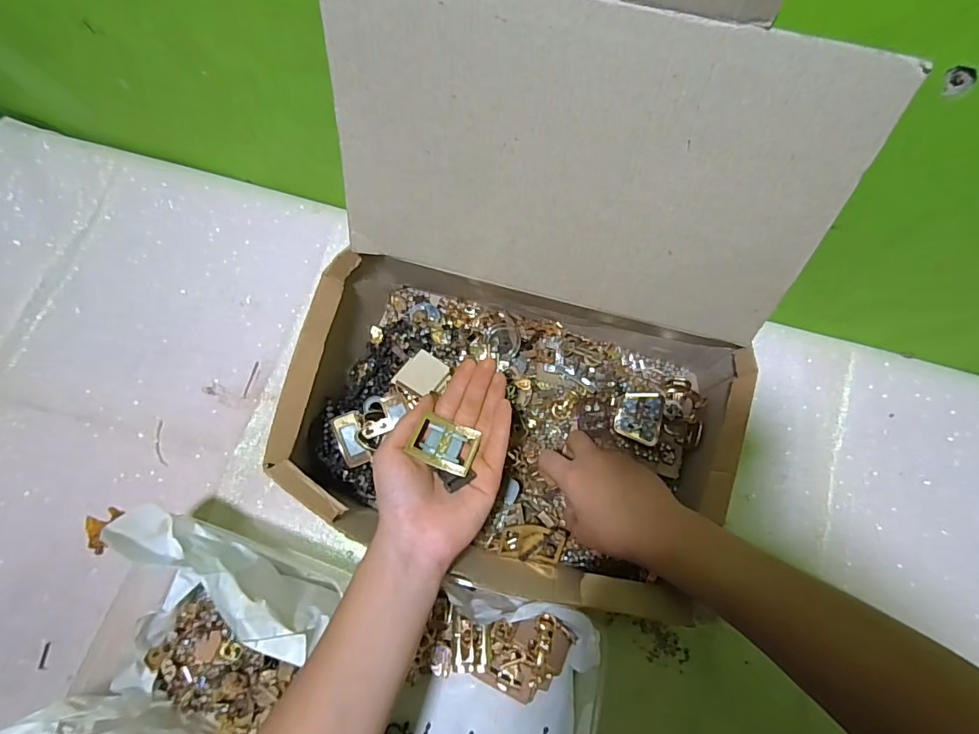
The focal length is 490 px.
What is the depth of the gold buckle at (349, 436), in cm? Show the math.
Opposite edges: (343, 414), (360, 466)
Real size: about 4.5 cm
Apparent size = sqrt((360 - 343)^2 + (466 - 414)^2) = 55 px
Distance = focal length * real size / apparent size = 490 * 4.5 / 55 = 40.1 cm
